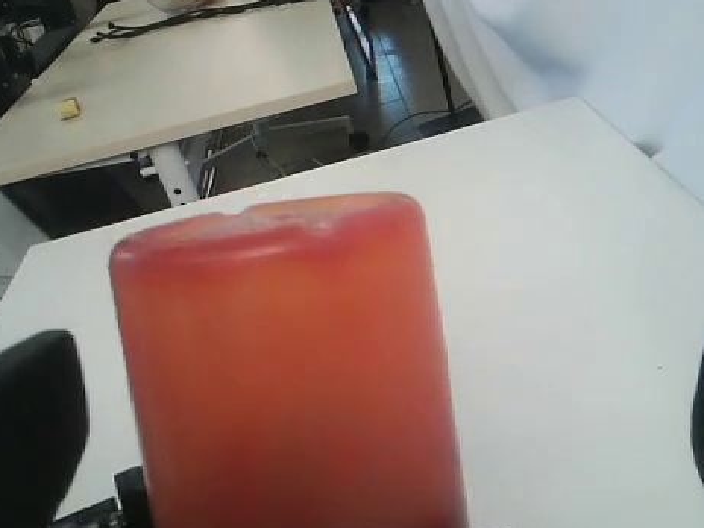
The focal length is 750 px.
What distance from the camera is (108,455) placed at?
587 mm

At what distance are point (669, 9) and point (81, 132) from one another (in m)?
1.079

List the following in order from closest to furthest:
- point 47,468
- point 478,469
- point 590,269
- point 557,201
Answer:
point 47,468
point 478,469
point 590,269
point 557,201

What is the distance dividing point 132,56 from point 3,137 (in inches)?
17.27

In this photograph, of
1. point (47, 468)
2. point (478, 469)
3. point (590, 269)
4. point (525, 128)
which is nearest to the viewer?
point (47, 468)

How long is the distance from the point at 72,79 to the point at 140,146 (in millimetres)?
559

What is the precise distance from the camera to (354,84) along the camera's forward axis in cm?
124.5

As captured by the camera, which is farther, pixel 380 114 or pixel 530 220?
pixel 380 114

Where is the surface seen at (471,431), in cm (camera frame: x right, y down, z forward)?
(8.1, 11.3, 51.4)

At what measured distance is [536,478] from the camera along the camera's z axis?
0.469 metres

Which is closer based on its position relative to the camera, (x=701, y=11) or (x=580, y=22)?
(x=701, y=11)

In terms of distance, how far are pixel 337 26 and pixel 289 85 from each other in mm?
329

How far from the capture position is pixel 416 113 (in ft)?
9.915

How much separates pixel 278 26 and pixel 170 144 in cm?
52.4

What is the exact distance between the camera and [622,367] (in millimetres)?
526

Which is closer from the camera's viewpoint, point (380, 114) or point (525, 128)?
point (525, 128)

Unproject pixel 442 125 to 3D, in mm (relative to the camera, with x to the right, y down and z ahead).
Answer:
(345, -530, 2818)

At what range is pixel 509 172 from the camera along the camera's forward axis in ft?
2.619

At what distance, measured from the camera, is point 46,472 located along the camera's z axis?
0.371 ft

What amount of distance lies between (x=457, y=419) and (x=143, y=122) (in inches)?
38.97

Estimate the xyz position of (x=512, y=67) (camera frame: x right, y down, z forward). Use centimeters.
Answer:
(26.2, -32.1, 119.9)

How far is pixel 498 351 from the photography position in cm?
57.1

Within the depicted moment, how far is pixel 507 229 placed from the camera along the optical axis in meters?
0.707
